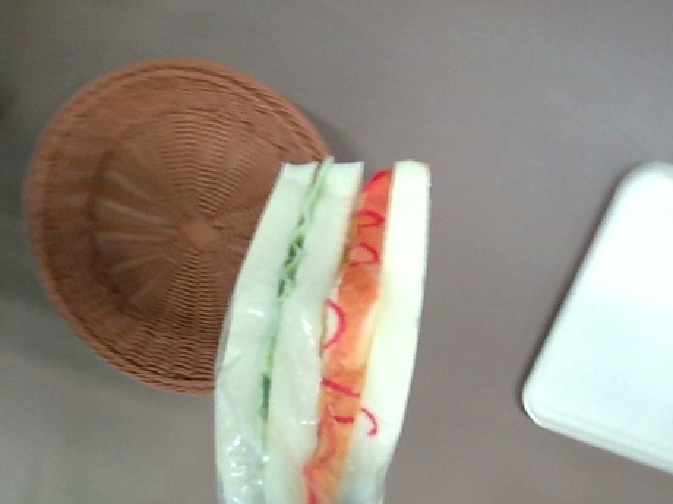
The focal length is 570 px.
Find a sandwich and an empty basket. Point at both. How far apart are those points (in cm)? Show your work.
Sandwich: at (326, 374), depth: about 14.0 cm
Empty basket: at (155, 221), depth: about 53.3 cm
Difference across the image: about 21.5 cm
Depth difference = 53.3 - 14.0 = 39.3 cm
Total distance = sqrt(difference across the image^2 + depth difference^2) = sqrt(21.5^2 + 39.3^2) = 44.8 cm
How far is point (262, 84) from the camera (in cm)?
49.7
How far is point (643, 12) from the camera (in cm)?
45.8
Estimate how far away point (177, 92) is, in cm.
47.2
